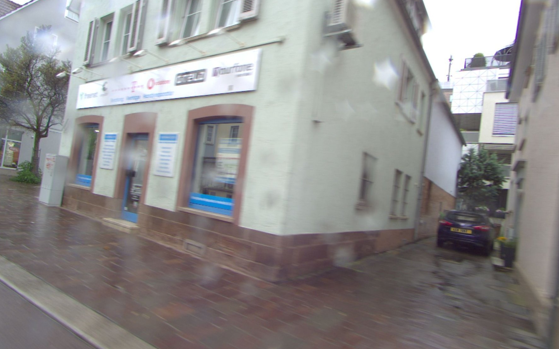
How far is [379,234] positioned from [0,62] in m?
18.2

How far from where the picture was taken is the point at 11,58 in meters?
14.7

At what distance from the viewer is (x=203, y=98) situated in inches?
243

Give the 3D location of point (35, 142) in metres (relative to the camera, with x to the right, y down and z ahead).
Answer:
(-12.54, -1.59, 16.29)

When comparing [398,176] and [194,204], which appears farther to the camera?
[398,176]

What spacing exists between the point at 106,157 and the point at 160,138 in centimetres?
233

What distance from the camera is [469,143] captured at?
25.4 metres

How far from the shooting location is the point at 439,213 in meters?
16.3

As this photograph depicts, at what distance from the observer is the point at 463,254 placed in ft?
36.0

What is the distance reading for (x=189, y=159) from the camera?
20.5ft

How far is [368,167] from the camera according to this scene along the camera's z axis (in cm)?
776

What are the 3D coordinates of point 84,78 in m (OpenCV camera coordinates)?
(-5.81, -2.75, 9.50)

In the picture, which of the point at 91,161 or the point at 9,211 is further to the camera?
the point at 91,161

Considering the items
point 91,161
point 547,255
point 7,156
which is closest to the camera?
point 547,255

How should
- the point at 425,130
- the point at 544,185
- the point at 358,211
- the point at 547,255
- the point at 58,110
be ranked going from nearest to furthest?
the point at 547,255, the point at 544,185, the point at 358,211, the point at 425,130, the point at 58,110

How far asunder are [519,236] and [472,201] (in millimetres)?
13064

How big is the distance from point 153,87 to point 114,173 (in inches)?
93.2

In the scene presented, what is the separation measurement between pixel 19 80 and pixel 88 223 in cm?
1079

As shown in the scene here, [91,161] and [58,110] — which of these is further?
[58,110]

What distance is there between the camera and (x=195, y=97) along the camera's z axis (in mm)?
6323

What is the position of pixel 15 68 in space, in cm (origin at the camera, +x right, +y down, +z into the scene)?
(-1183, -457, 1434)

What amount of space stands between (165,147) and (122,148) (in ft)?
5.72

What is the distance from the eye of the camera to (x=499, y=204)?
21.7m
